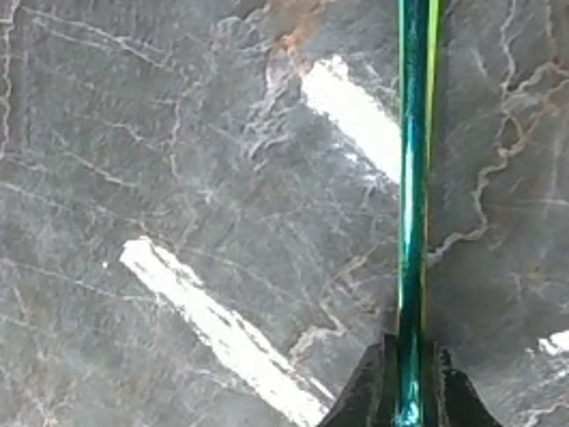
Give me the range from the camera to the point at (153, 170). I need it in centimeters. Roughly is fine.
15 cm

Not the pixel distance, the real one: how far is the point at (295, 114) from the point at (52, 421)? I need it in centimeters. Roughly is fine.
9 cm

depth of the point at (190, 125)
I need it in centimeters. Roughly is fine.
14 cm

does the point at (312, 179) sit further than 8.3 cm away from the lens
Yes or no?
Yes

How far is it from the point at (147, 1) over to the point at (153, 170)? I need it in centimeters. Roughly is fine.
3 cm

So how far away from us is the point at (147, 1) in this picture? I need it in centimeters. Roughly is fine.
13 cm

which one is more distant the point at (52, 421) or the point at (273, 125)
The point at (52, 421)

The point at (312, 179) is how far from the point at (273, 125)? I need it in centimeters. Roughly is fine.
1 cm

